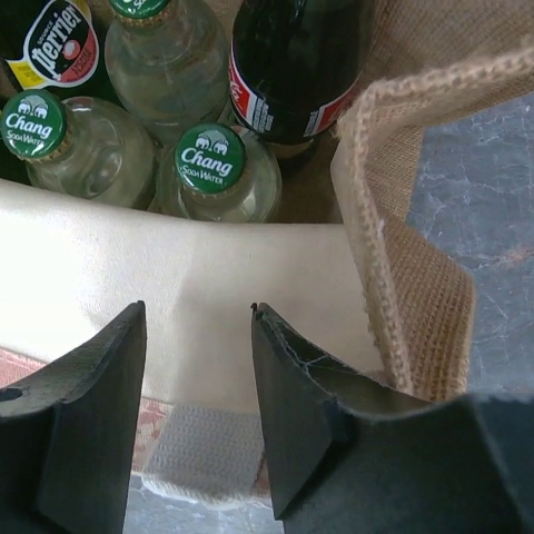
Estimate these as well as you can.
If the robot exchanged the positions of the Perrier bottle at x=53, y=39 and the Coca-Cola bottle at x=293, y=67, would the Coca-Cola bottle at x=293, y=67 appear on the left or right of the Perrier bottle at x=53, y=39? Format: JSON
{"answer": "left"}

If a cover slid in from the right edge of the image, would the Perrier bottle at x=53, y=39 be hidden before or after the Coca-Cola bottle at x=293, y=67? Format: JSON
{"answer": "after"}

